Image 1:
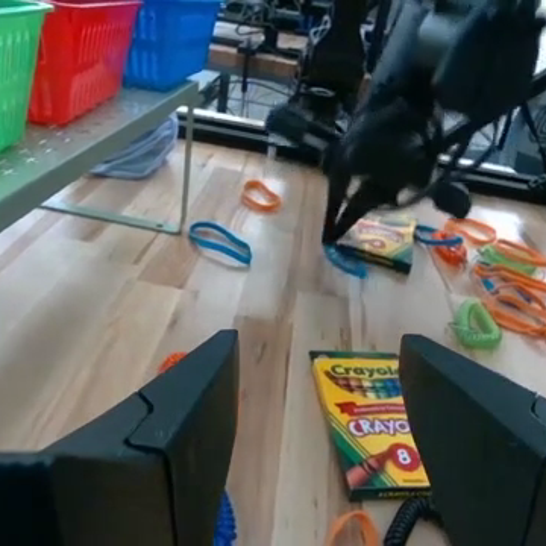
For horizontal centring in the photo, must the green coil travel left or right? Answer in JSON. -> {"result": "left"}
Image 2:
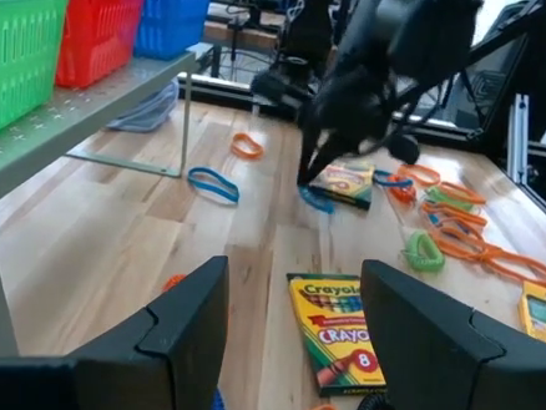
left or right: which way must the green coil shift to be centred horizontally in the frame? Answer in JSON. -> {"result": "left"}
